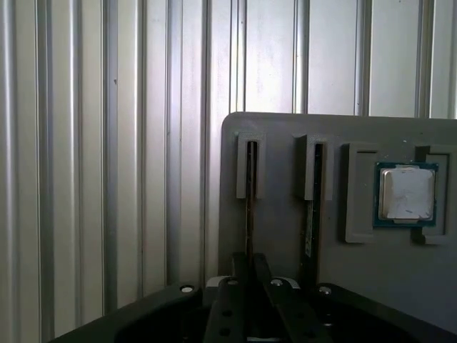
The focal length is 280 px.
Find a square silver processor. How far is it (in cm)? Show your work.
Location: (407, 192)
Edge pixels: (405, 222), (408, 165)
Apparent span = √((408 − 405)² + (222 − 165)²) = 57 px
Actual span ≈ 3.3 cm
Distance from the camera = focal length × actual span ÷ apparent span = 280 × 3.3 ÷ 57 = 16.2 cm
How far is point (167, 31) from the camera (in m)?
0.17
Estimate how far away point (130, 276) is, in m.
0.18
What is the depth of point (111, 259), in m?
0.18
